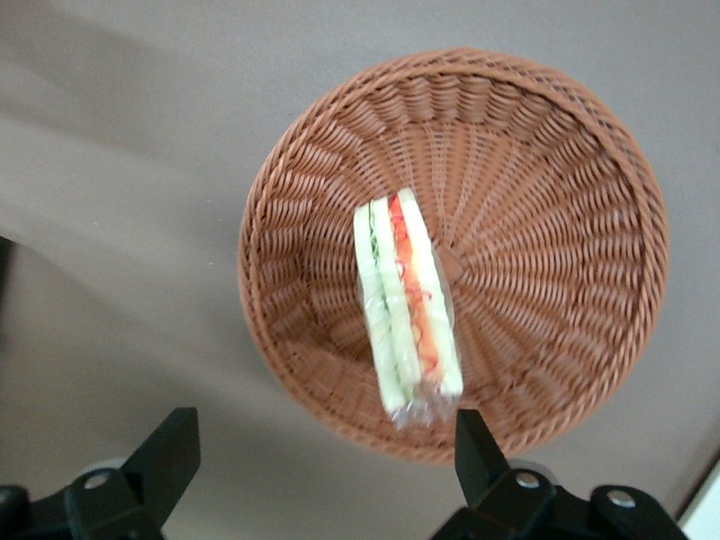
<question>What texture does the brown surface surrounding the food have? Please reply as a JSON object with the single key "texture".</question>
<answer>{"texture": "woven"}</answer>
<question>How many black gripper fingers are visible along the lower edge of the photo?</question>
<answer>Two gripper fingers</answer>
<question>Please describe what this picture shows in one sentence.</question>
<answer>A wrapped sandwich with white bread and red and green fillings lies in a round, brown wicker basket on a grey surface, with two black gripper fingers visible at the bottom edge.</answer>
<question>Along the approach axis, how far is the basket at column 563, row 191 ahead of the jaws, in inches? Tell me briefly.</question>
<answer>Close to 7.0 inches.</answer>
